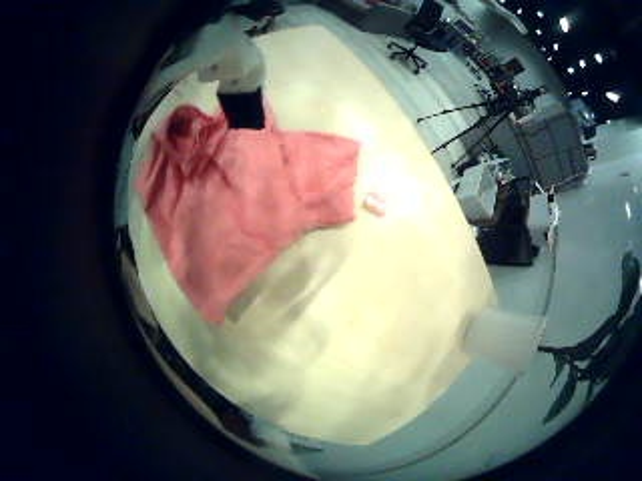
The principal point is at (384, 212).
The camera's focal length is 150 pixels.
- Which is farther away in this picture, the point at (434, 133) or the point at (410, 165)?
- The point at (434, 133).
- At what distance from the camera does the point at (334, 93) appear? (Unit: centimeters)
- 24.2 cm.
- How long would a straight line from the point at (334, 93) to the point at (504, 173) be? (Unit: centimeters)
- 176.5 cm.
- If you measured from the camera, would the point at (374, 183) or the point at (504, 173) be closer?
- The point at (374, 183).
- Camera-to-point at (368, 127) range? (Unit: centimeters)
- 26.7 cm.
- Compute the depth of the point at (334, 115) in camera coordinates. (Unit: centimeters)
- 23.7 cm.
